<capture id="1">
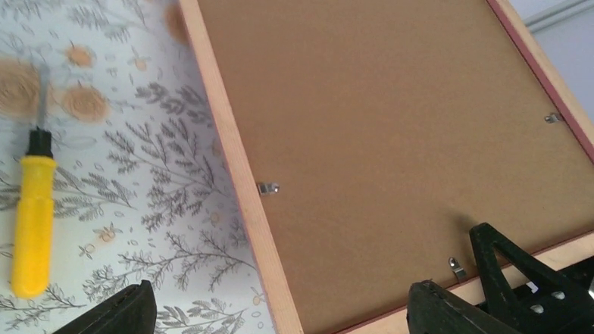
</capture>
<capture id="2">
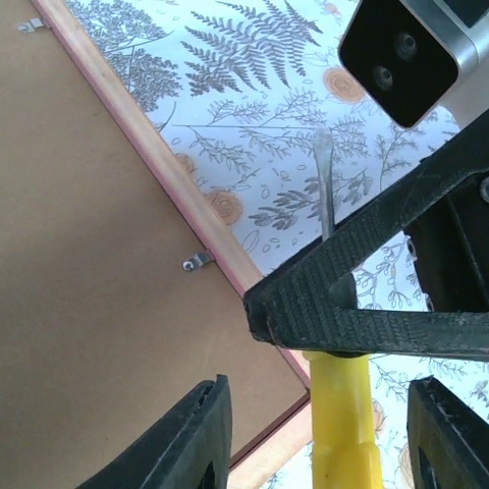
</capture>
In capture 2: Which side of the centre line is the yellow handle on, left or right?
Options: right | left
right
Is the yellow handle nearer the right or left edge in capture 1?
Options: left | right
left
